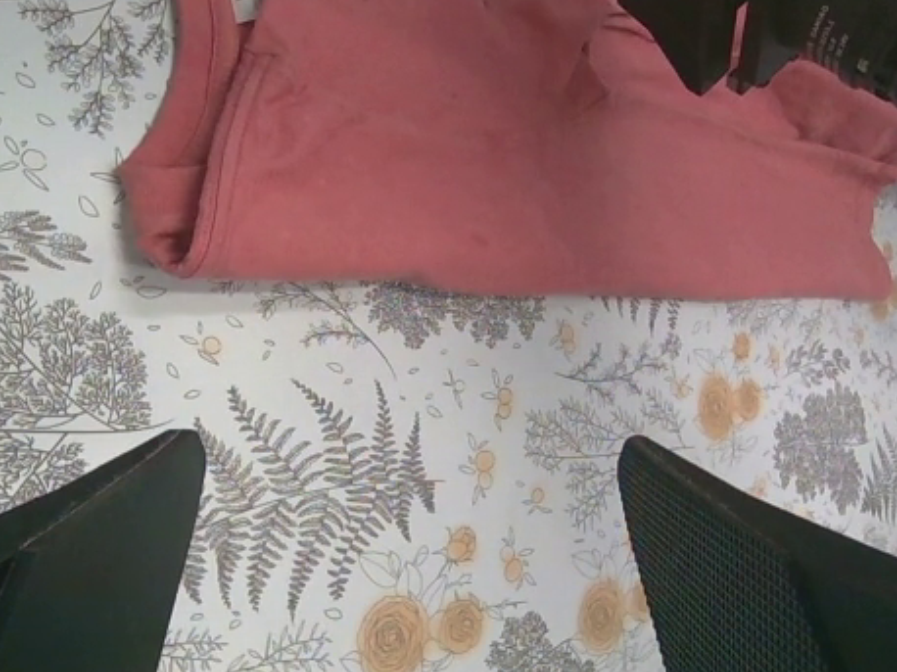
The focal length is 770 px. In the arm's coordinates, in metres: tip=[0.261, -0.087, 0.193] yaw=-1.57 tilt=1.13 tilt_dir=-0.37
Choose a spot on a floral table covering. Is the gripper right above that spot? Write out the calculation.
Floral table covering: pixel (412, 635)
Spot straight below the gripper: (120, 451)
Error right in the image ≈ 0.139 m
Error up in the image ≈ -0.085 m
Image right, in the arm's axes = (cos(yaw), sin(yaw)) = (cos(-1.57), sin(-1.57)) = (0.001, -1.000)
Image up, in the arm's axes = (-sin(yaw), cos(yaw)) = (1.000, 0.001)
Move = error right * image right + error up * image up = 0.139 * (0.001, -1.000) + (-0.085) * (1.000, 0.001) = (-0.085, -0.139) m
New position = tip + move = (0.261, -0.087) + (-0.085, -0.139) = (0.176, -0.226) m
Length of the move = sqrt((-0.085)^2 + (-0.139)^2) = 0.163 m
Lined up (within 0.02 m)? 0.163 >= 0.02, so no
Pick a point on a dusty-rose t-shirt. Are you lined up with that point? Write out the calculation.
Dusty-rose t-shirt: pixel (437, 110)
Spot straight below the gripper: (120, 451)
Error right in the image ≈ 0.138 m
Error up in the image ≈ 0.168 m
Image right, in the arm's axes = (cos(yaw), sin(yaw)) = (cos(-1.57), sin(-1.57)) = (0.001, -1.000)
Image up, in the arm's axes = (-sin(yaw), cos(yaw)) = (1.000, 0.001)
Move = error right * image right + error up * image up = 0.138 * (0.001, -1.000) + 0.168 * (1.000, 0.001) = (0.168, -0.138) m
New position = tip + move = (0.261, -0.087) + (0.168, -0.138) = (0.429, -0.225) m
Length of the move = sqrt(0.168^2 + (-0.138)^2) = 0.217 m
Lined up (within 0.02 m)? 0.217 >= 0.02, so no
